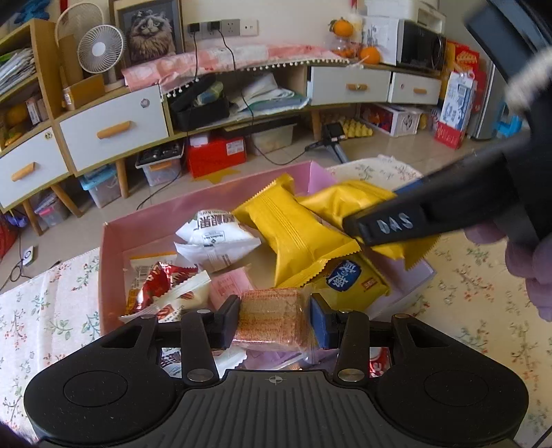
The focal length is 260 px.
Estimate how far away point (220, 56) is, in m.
0.705
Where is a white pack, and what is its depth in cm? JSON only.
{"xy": [214, 237], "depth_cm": 21.0}
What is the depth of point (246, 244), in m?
0.210
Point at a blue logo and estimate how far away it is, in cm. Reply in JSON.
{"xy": [351, 282], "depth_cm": 19.6}
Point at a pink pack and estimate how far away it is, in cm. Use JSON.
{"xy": [229, 286], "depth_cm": 19.0}
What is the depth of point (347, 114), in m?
1.335
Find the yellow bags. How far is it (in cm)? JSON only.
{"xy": [293, 234], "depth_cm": 19.7}
